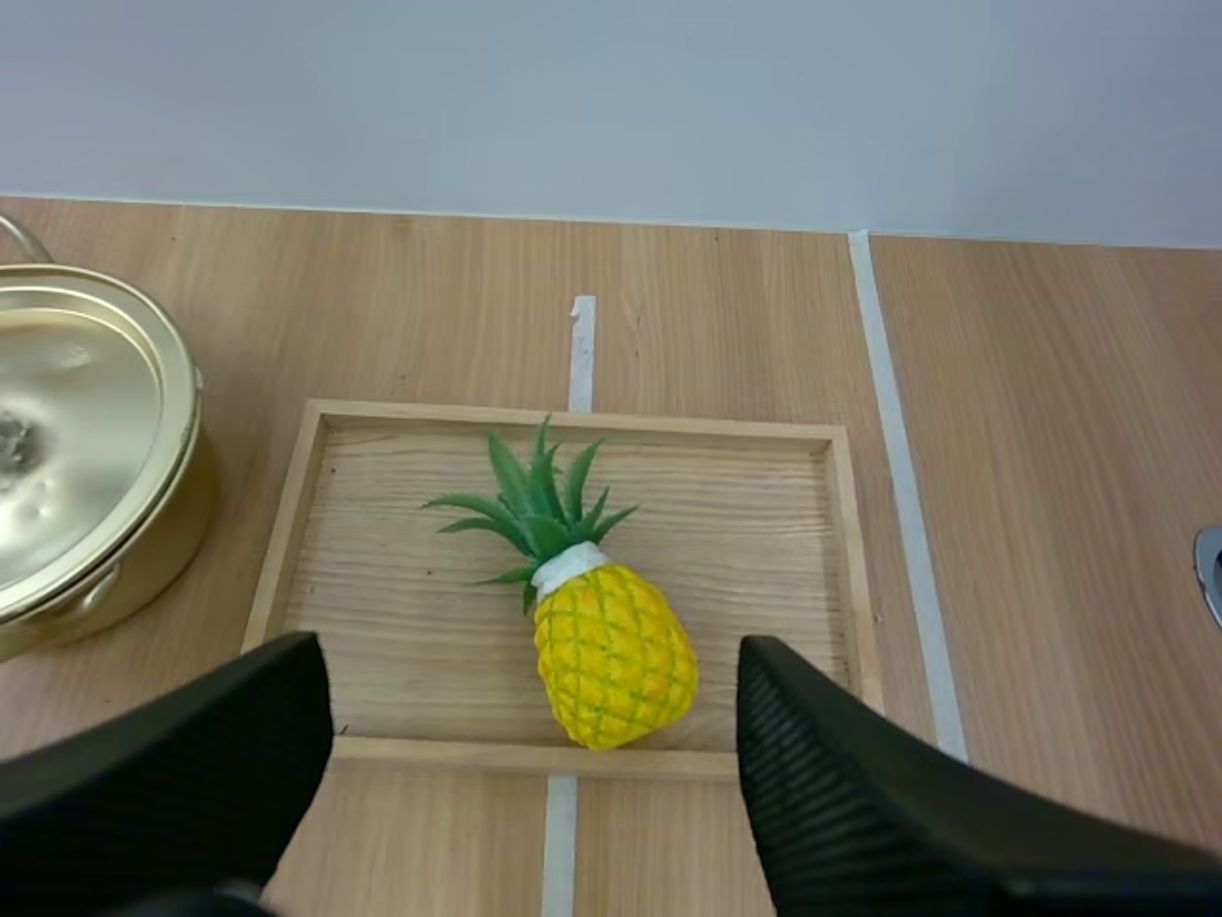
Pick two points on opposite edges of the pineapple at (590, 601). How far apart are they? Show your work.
Real span ≈ 13.3 cm
Edge pixels: (488, 434), (666, 724)
Span in the image = √((666 - 488)² + (724 - 434)²) = 340 px
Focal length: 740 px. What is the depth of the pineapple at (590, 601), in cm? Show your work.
Depth = focal length × real span / span in the image = 740 × 13.3 / 340 = 28.9 cm
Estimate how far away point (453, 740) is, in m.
0.303
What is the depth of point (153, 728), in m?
0.079
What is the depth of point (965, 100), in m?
0.376
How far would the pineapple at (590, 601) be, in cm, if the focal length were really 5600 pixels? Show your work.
Depth = focal length × real span / span in the image = 5600 × 13.3 / 340 = 219.1 cm
